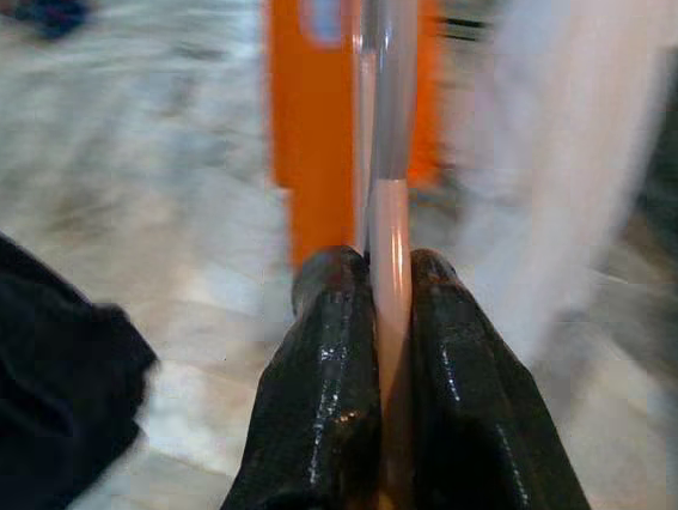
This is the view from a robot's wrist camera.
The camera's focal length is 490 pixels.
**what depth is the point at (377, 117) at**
0.078m.

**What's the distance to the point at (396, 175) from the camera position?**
0.080m.

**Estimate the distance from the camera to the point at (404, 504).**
0.065m.

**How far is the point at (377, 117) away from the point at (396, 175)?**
0.010m.

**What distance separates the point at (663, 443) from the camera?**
0.789m.

